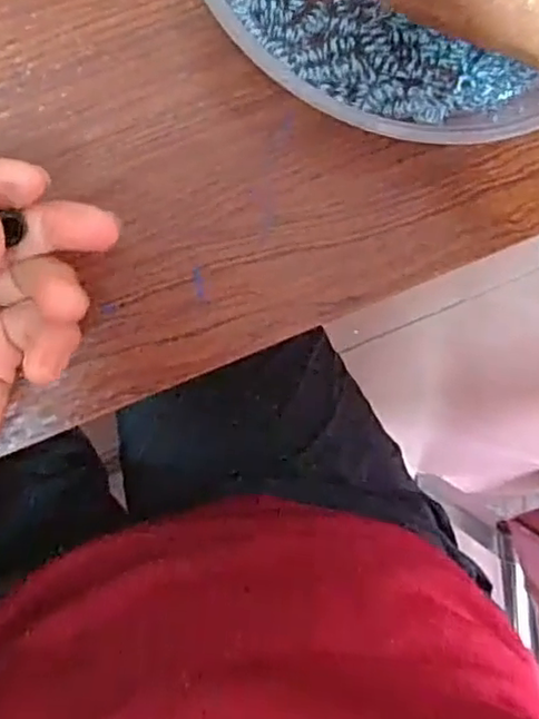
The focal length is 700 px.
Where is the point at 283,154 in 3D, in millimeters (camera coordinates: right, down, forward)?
(7, -93, 298)

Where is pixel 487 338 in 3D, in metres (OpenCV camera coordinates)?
(0.279, -0.037, 0.916)

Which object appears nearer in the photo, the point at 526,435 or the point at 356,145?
the point at 356,145

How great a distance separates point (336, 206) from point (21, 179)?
0.457 feet

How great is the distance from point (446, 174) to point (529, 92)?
0.05 metres

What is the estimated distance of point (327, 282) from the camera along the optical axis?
30.8 centimetres

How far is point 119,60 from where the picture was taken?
0.941 feet

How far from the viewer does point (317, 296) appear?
30.8 cm

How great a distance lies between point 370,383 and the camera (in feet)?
2.87

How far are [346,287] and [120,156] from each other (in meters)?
0.12

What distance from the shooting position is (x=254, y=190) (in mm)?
297

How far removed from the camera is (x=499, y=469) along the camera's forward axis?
3.047 feet

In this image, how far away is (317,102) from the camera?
0.856ft

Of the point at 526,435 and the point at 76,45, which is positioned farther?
the point at 526,435

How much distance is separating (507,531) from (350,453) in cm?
33.7

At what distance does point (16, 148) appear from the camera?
0.928 ft

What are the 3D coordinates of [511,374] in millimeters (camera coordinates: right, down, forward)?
(310, 7, 928)

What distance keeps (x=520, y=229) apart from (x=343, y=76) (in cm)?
10.9

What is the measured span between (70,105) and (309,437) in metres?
0.23

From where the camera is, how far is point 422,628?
34.0cm
